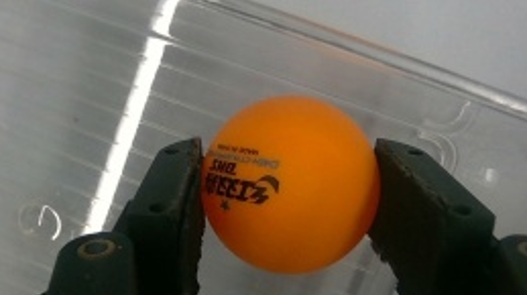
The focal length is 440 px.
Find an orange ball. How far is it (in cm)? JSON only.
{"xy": [289, 171], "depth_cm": 7.4}
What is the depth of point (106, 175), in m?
0.160
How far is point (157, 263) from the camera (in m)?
0.071
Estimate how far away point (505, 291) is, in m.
0.062
